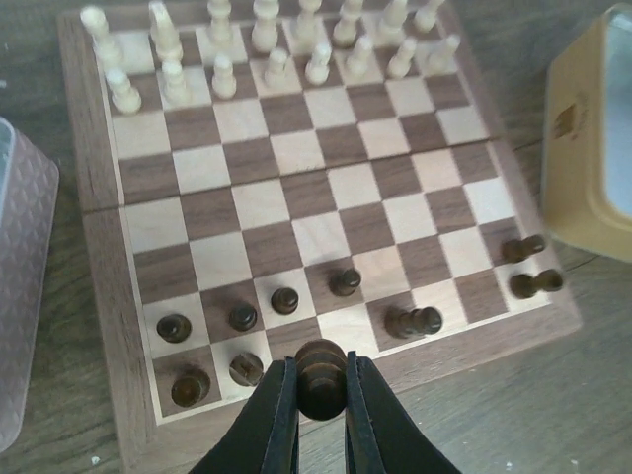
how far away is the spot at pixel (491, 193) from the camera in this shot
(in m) approx. 0.269 m
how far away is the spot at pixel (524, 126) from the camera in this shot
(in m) approx. 0.322 m
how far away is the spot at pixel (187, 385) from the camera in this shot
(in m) approx. 0.177 m
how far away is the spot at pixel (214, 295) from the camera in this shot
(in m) approx. 0.218 m
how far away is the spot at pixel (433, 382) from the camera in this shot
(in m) approx. 0.253 m
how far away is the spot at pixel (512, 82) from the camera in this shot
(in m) approx. 0.333 m
